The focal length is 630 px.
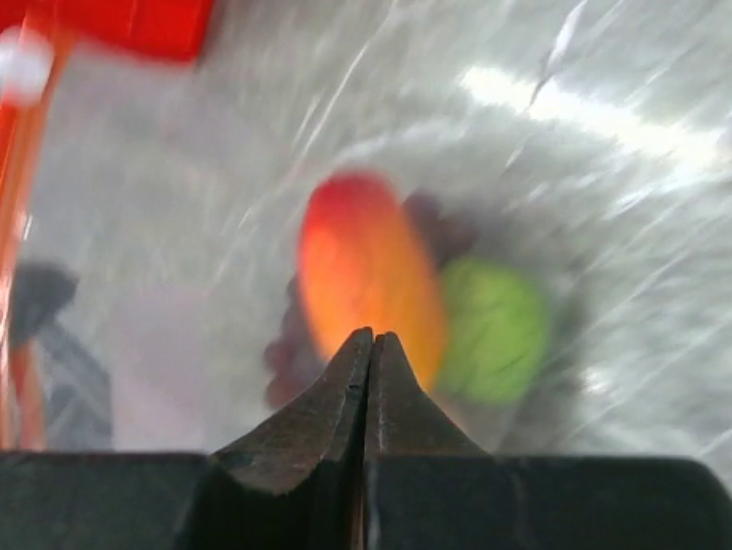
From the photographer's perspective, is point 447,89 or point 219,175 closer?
point 447,89

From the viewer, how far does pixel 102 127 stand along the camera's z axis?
55.4cm

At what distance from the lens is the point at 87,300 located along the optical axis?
579mm

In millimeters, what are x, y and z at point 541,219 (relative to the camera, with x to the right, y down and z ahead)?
(91, -29, 318)

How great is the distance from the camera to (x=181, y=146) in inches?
19.26

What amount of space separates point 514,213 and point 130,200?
346mm

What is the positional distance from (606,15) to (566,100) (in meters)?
0.044

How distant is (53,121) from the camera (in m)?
0.602

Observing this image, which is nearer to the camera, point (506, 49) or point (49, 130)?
point (506, 49)

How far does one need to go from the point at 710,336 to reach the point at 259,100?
31.9 centimetres

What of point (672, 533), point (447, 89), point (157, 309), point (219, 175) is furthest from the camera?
point (157, 309)

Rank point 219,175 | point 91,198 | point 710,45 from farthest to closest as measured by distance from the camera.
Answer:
1. point 91,198
2. point 219,175
3. point 710,45

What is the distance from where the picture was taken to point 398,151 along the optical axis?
0.369m

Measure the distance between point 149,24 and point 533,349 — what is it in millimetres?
328

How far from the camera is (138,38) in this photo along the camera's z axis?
418 millimetres

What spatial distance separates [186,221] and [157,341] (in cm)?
10.5

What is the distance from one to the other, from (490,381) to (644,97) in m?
0.152

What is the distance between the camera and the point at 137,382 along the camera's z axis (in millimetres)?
538

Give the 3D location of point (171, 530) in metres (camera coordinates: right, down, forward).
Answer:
(-0.010, 0.013, 0.033)

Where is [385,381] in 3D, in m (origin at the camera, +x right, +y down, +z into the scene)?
(0.003, 0.018, 0.108)

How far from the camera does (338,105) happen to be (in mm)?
395

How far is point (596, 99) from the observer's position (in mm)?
298

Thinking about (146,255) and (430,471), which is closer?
(430,471)
